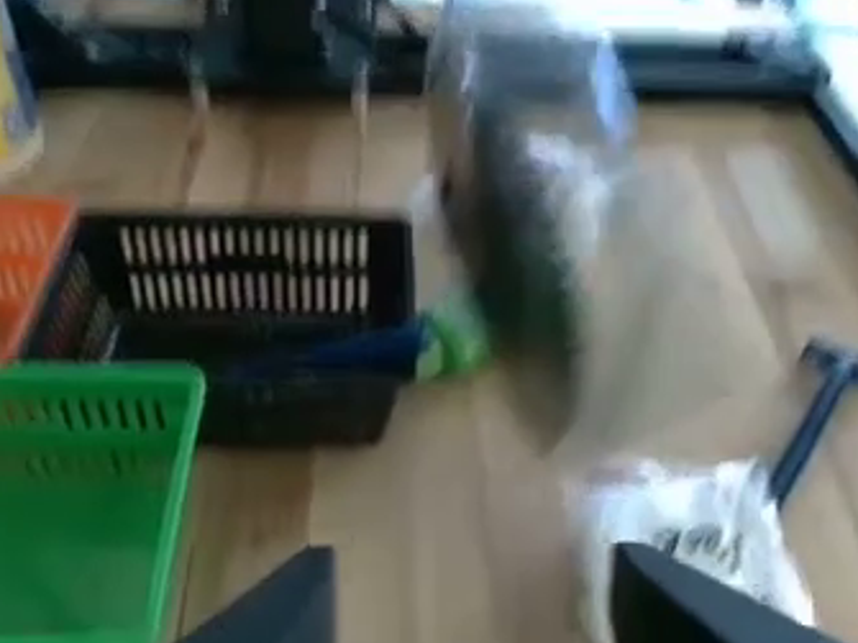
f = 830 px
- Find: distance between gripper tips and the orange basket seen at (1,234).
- about 35.5 centimetres
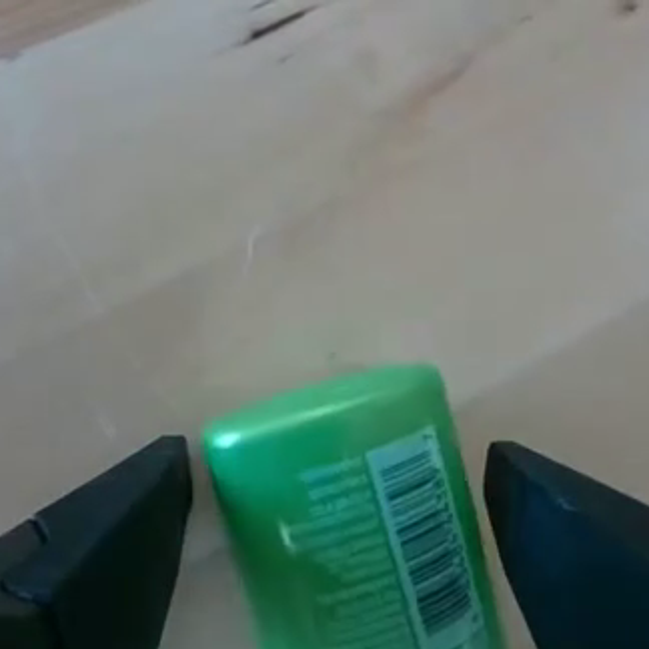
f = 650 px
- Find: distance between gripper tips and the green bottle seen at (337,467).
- about 2.7 centimetres
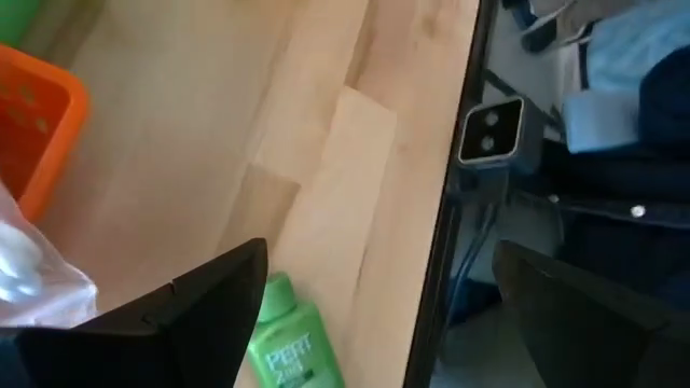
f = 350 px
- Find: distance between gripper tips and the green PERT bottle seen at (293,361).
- about 8.9 centimetres
